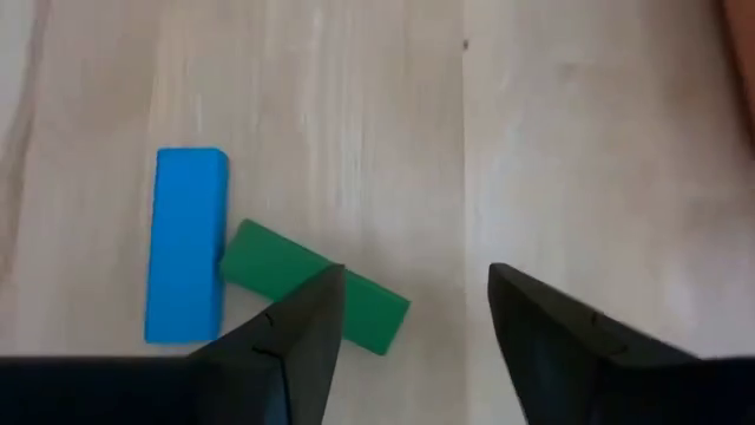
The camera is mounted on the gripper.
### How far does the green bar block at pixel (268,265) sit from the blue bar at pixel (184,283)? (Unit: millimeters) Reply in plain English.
Somewhere around 31 millimeters.

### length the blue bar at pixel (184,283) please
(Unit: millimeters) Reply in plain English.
About 74 millimeters.

